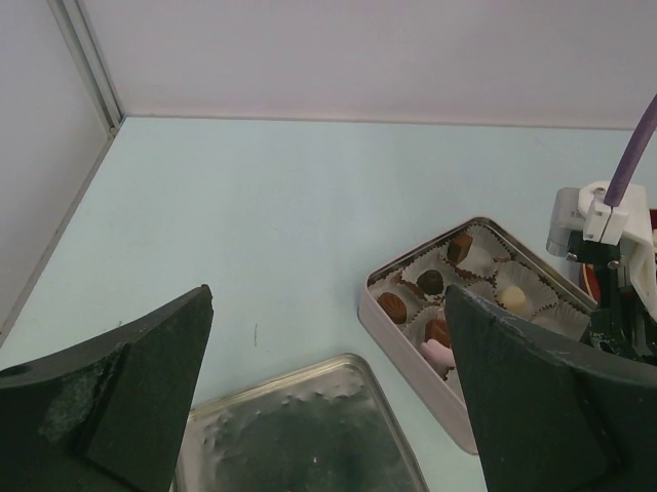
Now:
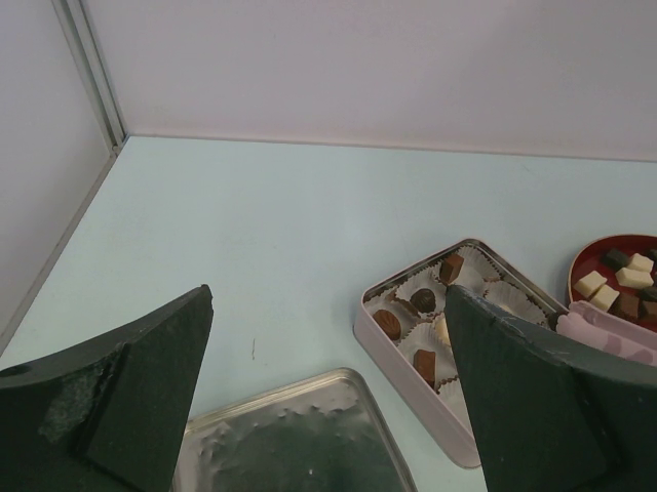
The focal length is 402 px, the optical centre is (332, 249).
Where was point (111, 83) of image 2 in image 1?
[104, 61]
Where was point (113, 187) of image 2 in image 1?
[110, 170]
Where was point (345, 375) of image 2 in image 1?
[349, 361]
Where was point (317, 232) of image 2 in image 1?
[320, 212]
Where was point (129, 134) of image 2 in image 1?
[126, 115]
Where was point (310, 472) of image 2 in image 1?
[314, 460]
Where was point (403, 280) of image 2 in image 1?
[410, 261]
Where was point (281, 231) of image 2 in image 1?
[283, 212]
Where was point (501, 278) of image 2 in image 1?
[512, 258]
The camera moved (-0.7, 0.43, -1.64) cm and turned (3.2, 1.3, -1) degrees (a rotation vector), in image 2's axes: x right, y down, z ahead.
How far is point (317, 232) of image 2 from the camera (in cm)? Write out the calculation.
Match in image 1: (320, 212)
Lens distortion: small
Corrected for the turn = (320, 212) rotated by (-3.2, -1.3, 1) degrees = (311, 234)
Shift in x = 311 - 317 = -6 px, too small to triangulate
Estimated depth ≈ 53.7 cm
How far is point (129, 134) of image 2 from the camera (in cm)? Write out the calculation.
Match in image 1: (126, 115)
Lens distortion: small
Corrected for the turn = (126, 115) rotated by (-3.2, -1.3, 1) degrees = (120, 134)
Shift in x = 120 - 129 = -9 px, too small to triangulate
Estimated depth ≈ 67.5 cm
